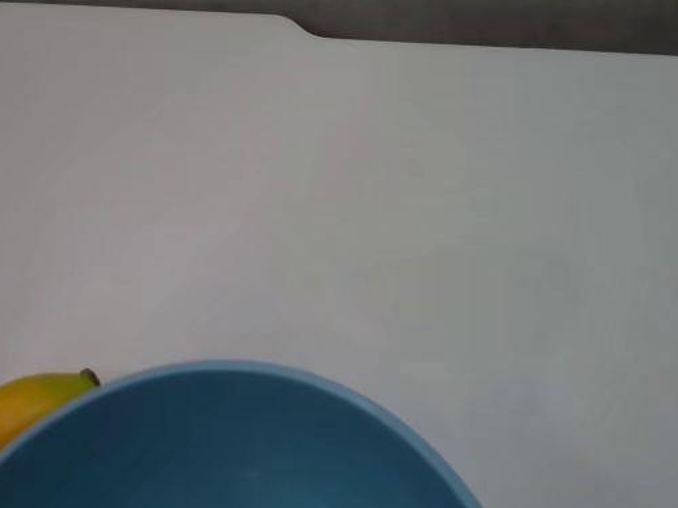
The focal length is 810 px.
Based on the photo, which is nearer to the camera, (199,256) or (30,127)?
(199,256)

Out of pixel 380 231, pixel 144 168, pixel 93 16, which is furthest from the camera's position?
pixel 93 16

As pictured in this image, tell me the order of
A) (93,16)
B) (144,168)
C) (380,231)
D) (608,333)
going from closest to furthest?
(608,333)
(380,231)
(144,168)
(93,16)

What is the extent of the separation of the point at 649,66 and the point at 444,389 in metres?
0.243

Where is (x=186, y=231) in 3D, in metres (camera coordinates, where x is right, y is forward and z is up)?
(-0.092, 0.490, 0.013)

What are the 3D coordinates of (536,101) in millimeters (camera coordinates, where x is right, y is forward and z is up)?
(117, 487, 91)

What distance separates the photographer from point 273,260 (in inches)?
17.89

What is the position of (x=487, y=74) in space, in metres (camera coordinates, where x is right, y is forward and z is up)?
(0.094, 0.516, 0.113)

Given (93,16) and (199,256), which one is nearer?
(199,256)

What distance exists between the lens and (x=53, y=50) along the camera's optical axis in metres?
0.694

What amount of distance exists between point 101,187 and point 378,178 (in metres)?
0.194

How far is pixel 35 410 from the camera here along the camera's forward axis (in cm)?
38.1

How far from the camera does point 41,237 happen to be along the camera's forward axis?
1.716 feet

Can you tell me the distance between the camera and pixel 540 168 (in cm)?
44.9

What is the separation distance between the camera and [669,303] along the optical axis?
1.216ft

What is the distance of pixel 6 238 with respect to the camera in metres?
0.532

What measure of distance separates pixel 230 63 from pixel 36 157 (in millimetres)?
156

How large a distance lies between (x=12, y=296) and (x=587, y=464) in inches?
13.47

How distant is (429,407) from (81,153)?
338 mm

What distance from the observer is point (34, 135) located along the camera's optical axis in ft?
2.001

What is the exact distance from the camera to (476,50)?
53.7 cm

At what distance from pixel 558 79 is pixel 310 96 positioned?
163 mm
